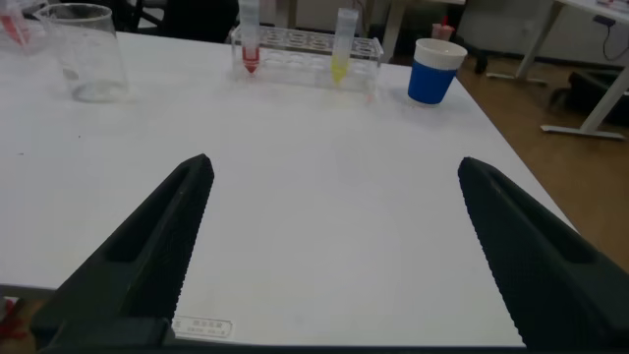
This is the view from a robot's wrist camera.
For my lab report, what is the width of the cup @ (x=439, y=54)? 6.4 cm
Work out how long the cup @ (x=439, y=54) is. 10.3 cm
